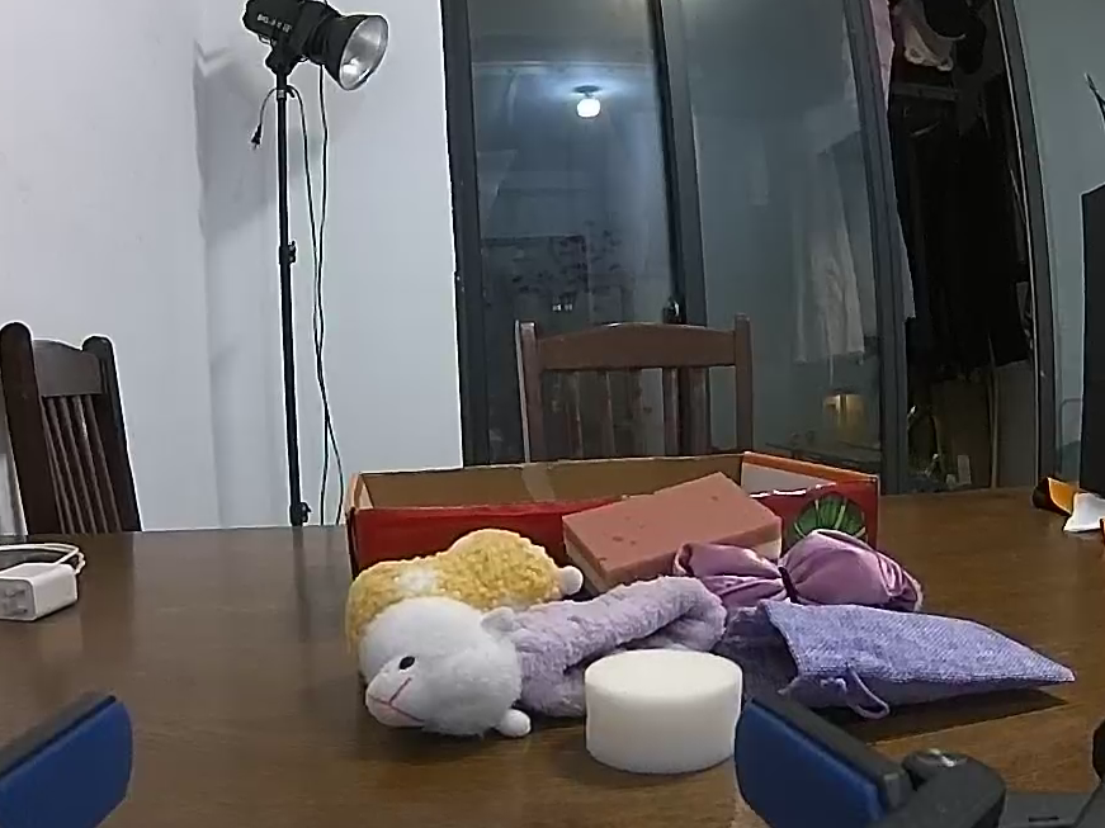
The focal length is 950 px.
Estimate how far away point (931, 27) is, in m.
2.865
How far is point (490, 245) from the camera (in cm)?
236.3
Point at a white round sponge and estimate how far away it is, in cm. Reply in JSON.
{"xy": [662, 708], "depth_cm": 32.6}
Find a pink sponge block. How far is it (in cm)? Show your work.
Pixel: (619, 542)
Endpoints: (569, 551), (765, 509)
Apparent size = sqrt((765 - 569)^2 + (551 - 509)^2) = 200 px
Real size: about 10.8 cm
Distance = focal length * real size / apparent size = 950 * 10.8 / 200 = 51.3 cm
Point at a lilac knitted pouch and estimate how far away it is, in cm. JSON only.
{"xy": [867, 662], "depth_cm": 33.7}
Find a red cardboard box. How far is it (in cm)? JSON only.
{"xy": [401, 512], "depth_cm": 53.7}
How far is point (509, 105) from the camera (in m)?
2.330
